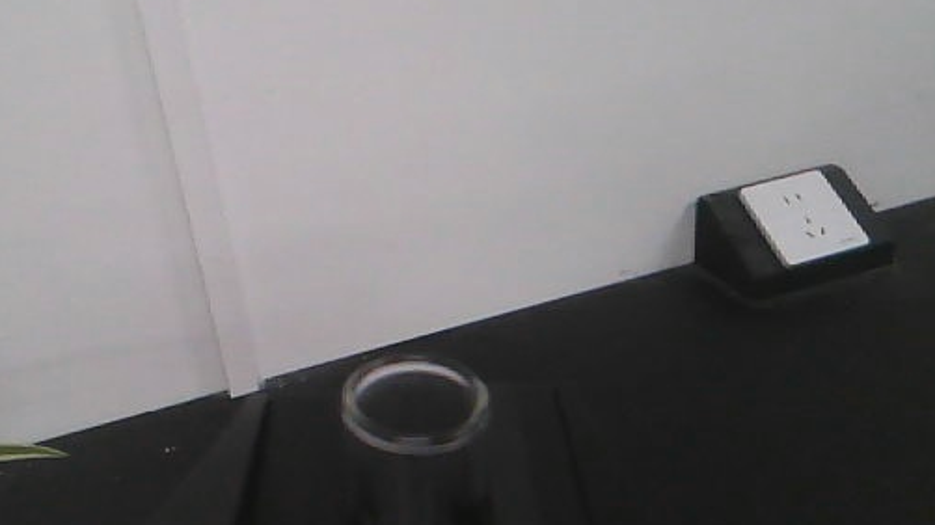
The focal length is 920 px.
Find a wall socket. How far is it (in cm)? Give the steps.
Location: (803, 216)
Edge pixels: (779, 178), (828, 255)
Size in the image = √((828 − 779)² + (255 − 178)²) = 91 px
Physical size ≈ 8.5 cm
Distance from the camera = focal length × physical size / size in the image = 920 × 8.5 / 91 = 85.9 cm
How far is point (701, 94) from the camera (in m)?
0.812
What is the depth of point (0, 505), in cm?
66.5
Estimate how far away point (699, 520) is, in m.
0.585
